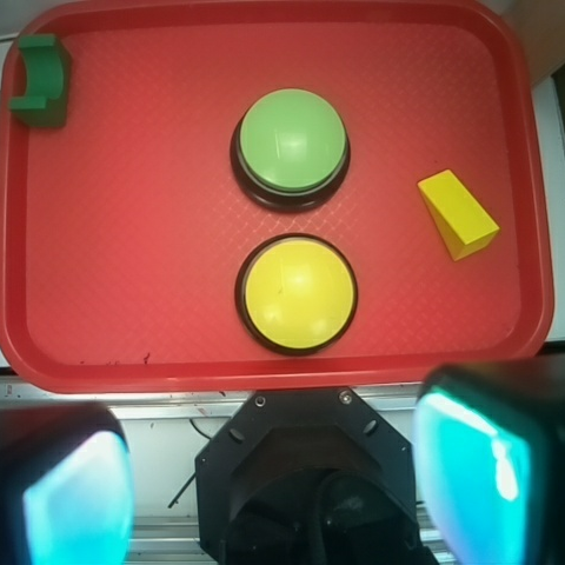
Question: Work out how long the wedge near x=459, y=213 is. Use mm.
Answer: 67 mm

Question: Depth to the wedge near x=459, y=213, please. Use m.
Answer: 0.280 m

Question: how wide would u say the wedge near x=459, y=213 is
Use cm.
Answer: 3.4 cm

